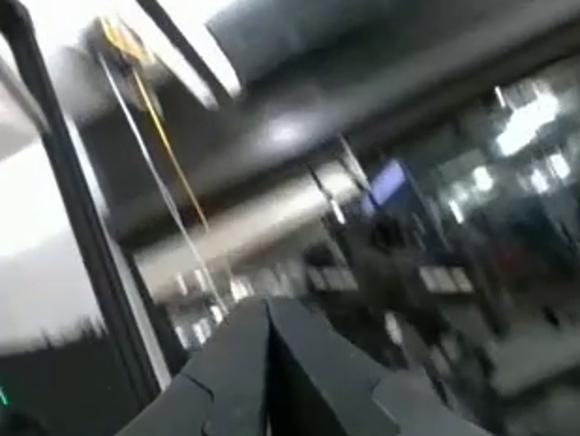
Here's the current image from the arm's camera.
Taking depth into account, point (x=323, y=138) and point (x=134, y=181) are one hundred twenty-one centimetres apart.
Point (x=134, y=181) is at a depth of three hundred seventy-seven centimetres.
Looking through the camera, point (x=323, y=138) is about three hundred sixty-six centimetres away.
